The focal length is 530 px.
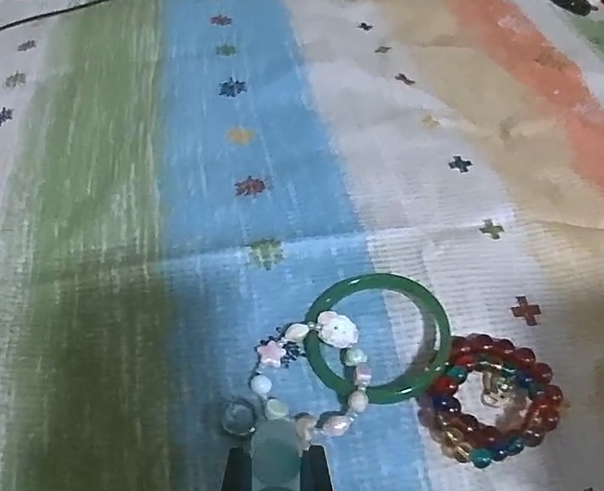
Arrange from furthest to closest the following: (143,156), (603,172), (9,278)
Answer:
(603,172)
(143,156)
(9,278)

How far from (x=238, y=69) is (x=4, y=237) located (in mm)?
229

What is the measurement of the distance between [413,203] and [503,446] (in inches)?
6.30

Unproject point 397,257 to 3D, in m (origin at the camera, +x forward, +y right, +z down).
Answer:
(0.301, 0.055, 0.006)

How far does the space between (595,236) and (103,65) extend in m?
0.412

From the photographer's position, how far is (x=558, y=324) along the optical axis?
281 mm

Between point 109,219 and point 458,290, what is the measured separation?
0.693 ft

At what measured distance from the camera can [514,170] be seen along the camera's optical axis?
36.2cm

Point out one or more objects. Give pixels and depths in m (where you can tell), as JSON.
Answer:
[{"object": "pastel charm bracelet", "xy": [309, 381]}, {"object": "green bangle", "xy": [381, 340]}, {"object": "single dark round bead", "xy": [238, 417], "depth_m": 0.235}, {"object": "striped cloth", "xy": [112, 219], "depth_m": 0.308}]

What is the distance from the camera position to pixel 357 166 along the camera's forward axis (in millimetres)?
349

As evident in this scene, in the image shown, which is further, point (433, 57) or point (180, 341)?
point (433, 57)

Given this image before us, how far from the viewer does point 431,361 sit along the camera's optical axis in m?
0.261

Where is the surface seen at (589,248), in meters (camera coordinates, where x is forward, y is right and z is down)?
(0.320, 0.194, -0.005)

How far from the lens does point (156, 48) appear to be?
437mm

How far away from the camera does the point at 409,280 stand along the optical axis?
288mm

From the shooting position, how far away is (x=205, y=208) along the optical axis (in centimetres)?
31.8

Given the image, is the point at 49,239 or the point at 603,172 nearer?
the point at 49,239

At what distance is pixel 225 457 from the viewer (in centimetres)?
22.1
